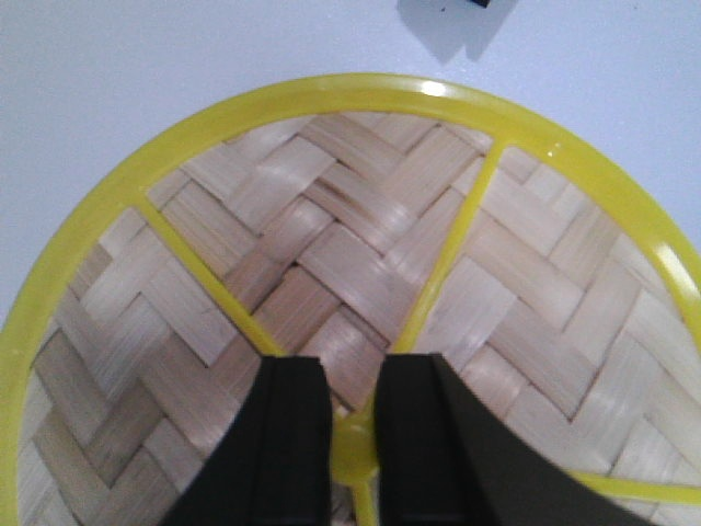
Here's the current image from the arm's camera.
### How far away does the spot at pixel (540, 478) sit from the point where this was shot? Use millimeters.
74 mm

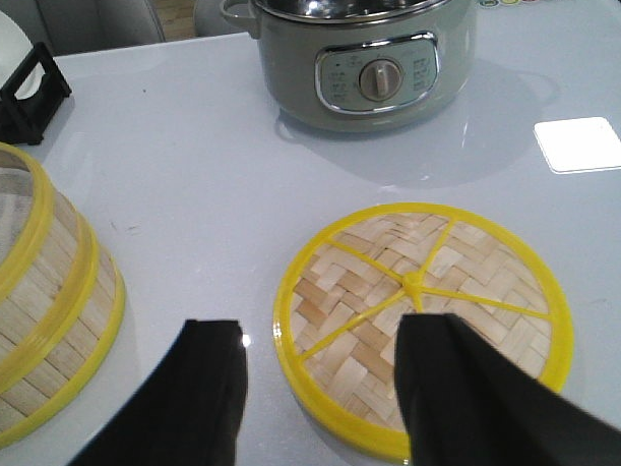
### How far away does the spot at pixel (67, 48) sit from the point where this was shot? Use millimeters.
905 mm

